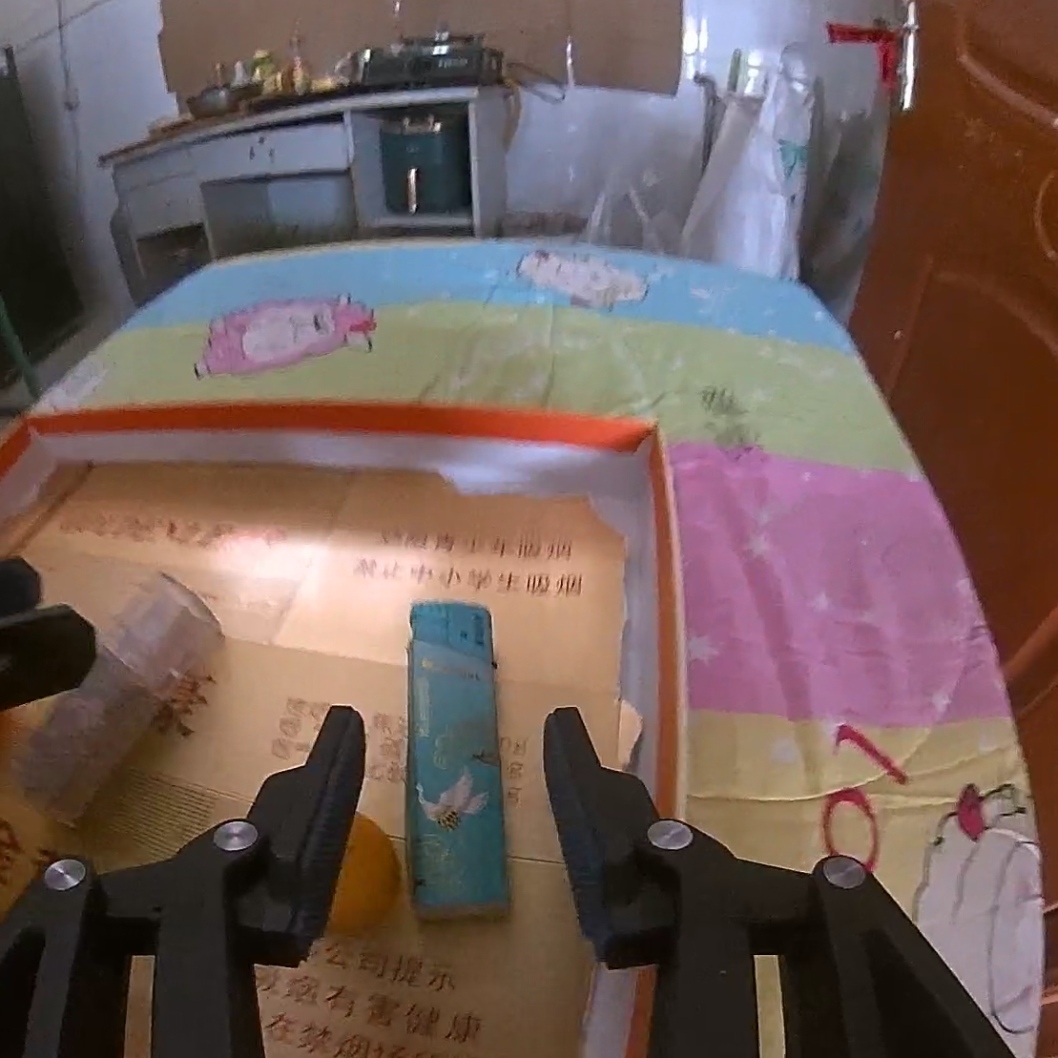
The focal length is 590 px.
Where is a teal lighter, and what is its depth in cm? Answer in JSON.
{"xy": [456, 757], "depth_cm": 13.4}
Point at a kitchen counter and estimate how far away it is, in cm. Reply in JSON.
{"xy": [299, 147], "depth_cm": 119.5}
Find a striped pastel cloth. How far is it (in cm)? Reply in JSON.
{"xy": [804, 586], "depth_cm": 17.9}
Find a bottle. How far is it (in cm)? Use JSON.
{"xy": [117, 700], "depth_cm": 13.9}
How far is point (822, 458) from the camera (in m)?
0.23
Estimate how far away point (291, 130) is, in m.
1.15
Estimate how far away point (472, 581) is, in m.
0.18
